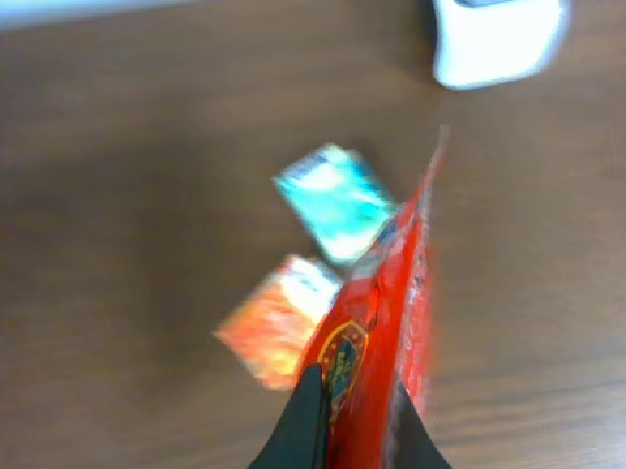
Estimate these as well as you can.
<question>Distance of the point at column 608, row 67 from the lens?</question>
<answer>338 millimetres.</answer>
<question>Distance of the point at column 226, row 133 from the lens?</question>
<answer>345 millimetres.</answer>
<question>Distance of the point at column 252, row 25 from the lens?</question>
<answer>373 millimetres.</answer>
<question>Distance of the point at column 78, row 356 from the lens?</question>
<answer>305 millimetres.</answer>
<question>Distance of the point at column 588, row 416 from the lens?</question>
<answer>266 millimetres.</answer>
